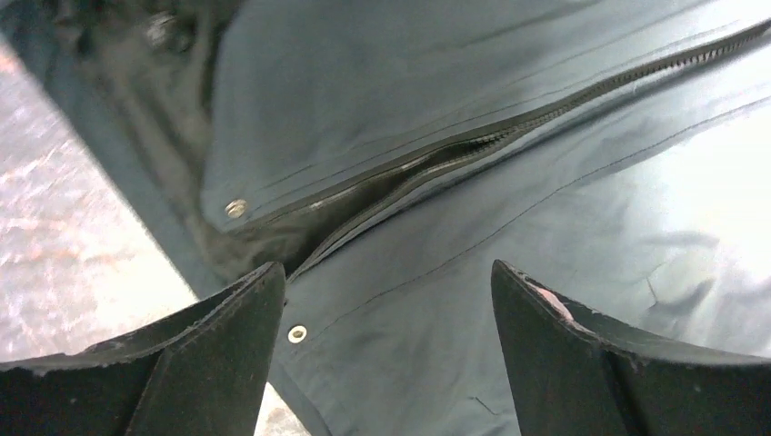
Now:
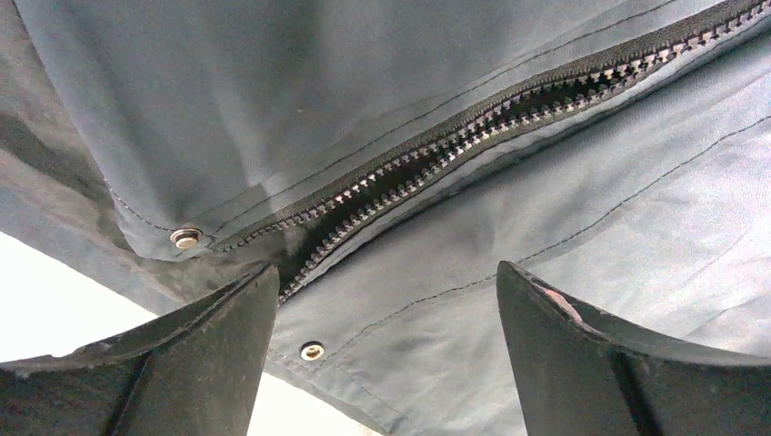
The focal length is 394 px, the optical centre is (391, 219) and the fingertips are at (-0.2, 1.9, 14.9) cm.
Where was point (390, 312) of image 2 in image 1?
[358, 303]
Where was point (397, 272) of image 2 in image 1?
[369, 265]
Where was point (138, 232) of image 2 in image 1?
[212, 197]
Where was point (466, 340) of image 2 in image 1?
[409, 337]
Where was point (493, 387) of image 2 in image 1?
[432, 393]
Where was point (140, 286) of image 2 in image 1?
[188, 249]
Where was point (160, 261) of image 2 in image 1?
[211, 227]
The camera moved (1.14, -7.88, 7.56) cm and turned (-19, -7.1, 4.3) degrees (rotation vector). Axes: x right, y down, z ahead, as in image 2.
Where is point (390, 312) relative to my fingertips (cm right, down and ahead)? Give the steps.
Match in image 1: (358, 303)
Lens distortion: small
With the camera's turn undone = (358, 303) rotated by (19, 7.1, -4.3) degrees = (409, 171)
Parallax in y = 171 − 312 = -141 px
Pixels from centre = 171 − 219 = -48 px
Depth = (focal length × move down − pixels from centre × move ahead) ÷ parallax = (394 × (-7.88) − (-48) × 7.56) ÷ (-141) = (-3104.72 − (-362.88)) ÷ (-141) = -2741.84 ÷ (-141) = 19.4 cm
Right of the camera = (x − centre x) × depth ÷ focal length = (390 − 391) × 19.4 ÷ 394 = 0.0 cm
Down from the camera = (y − centre y) × depth ÷ focal length = (312 − 219) × 19.4 ÷ 394 = 4.6 cm
Offset = (right, down, depth) − fingertips = (0.0, 4.6, 19.4) − (-0.2, 1.9, 14.9) = (0.2, 2.7, 4.5) cm
Is that point where the fingertips would close? no
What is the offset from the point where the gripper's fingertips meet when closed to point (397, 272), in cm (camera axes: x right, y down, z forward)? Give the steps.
Match in image 1: (369, 265)
Lens distortion: small
With the camera's turn undone = (369, 265) rotated by (19, 7.1, -4.3) degrees = (417, 132)
Parallax in y = 132 − 272 = -140 px
Pixels from centre = 132 − 219 = -87 px
Depth = (focal length × move down − pixels from centre × move ahead) ÷ parallax = (394 × (-7.88) − (-87) × 7.56) ÷ (-140) = (-3104.72 − (-657.72)) ÷ (-140) = -2447 ÷ (-140) = 17.5 cm
Right of the camera = (x − centre x) × depth ÷ focal length = (397 − 391) × 17.5 ÷ 394 = 0.3 cm
Down from the camera = (y − centre y) × depth ÷ focal length = (272 − 219) × 17.5 ÷ 394 = 2.4 cm
Offset = (right, down, depth) − fingertips = (0.3, 2.4, 17.5) − (-0.2, 1.9, 14.9) = (0.5, 0.5, 2.6) cm
Is that point where the fingertips would close? no
